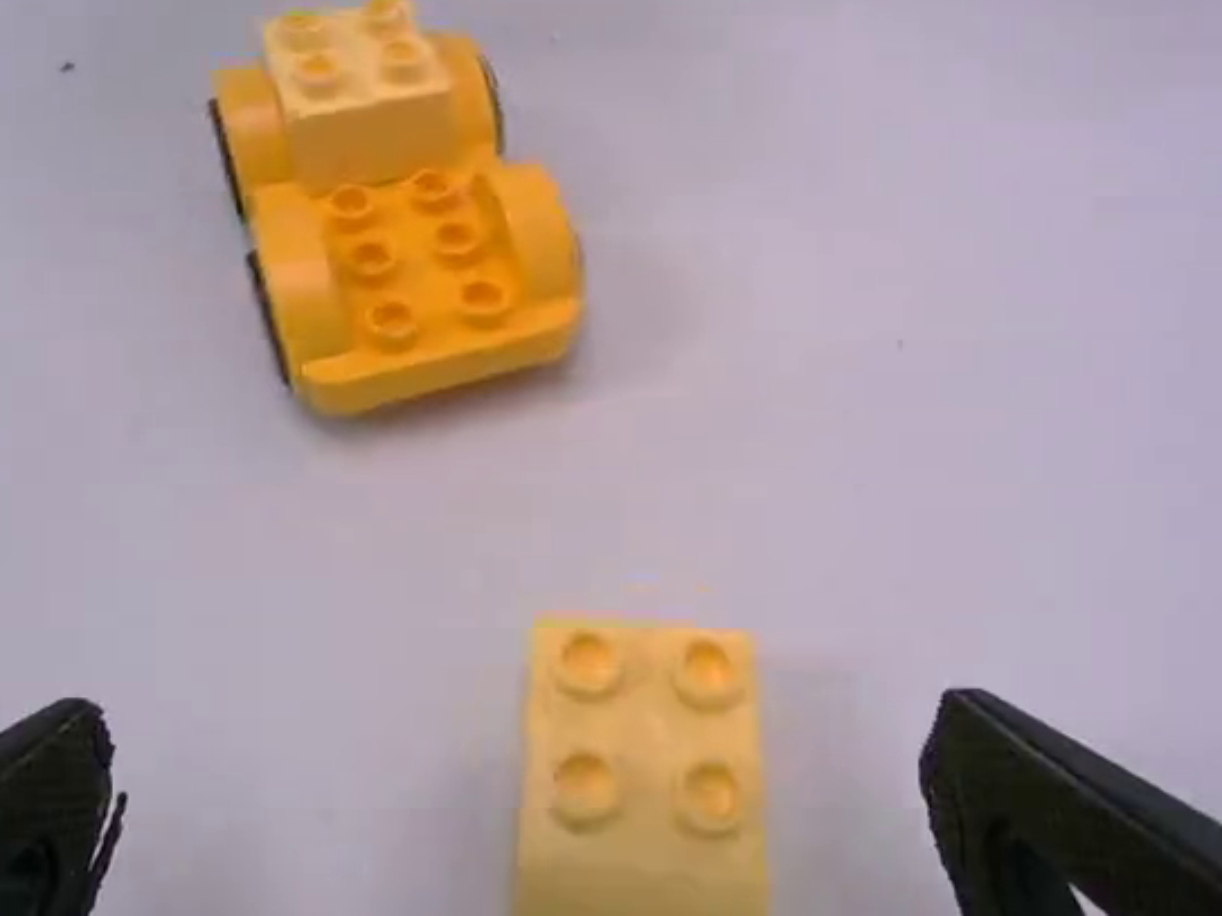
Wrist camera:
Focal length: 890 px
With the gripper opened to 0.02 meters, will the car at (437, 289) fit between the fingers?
no
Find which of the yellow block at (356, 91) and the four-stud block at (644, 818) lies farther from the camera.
yellow block
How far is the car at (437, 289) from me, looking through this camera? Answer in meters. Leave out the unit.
0.165
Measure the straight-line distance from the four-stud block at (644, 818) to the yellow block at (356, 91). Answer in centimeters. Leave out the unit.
13.7
